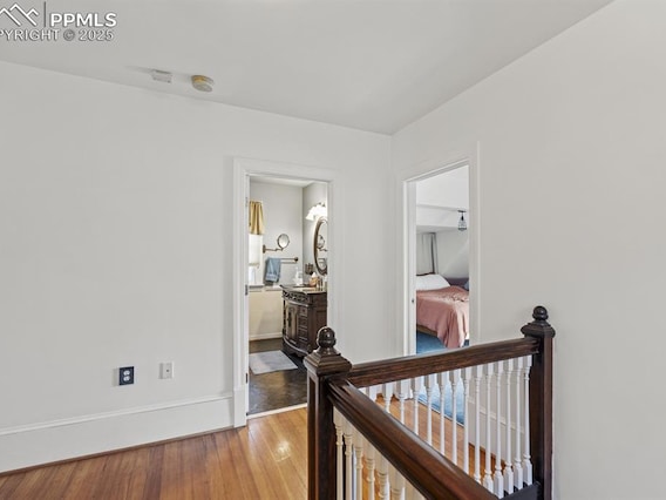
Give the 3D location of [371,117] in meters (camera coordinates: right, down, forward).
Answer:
(0.34, -1.14, 2.85)

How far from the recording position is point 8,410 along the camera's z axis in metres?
2.07

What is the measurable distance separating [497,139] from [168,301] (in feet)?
8.26

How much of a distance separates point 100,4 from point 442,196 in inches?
157

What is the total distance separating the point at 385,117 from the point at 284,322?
2964 millimetres

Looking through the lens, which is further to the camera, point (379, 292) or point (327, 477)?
point (379, 292)

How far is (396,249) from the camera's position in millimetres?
3098

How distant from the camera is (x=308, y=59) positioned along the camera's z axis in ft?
6.62

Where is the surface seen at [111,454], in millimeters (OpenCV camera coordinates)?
(-1433, 1332, 2206)

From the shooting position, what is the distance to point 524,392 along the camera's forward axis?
1722mm

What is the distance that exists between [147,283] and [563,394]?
2.66 metres

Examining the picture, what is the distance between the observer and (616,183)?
149cm

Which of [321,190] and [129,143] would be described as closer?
[129,143]

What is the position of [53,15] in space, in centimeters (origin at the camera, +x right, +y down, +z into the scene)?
(-140, -118, 171)

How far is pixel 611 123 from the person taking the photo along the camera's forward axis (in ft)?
4.95

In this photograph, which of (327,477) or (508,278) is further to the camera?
(508,278)

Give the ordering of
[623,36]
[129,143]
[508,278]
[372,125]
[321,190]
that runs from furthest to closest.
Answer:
[321,190], [372,125], [129,143], [508,278], [623,36]

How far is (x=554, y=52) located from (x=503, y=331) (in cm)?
162

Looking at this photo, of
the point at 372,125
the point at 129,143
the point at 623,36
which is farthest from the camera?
the point at 372,125

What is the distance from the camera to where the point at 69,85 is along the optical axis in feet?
7.31

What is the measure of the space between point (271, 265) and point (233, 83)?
11.1 feet

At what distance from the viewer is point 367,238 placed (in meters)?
3.15

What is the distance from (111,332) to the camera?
2.29 meters
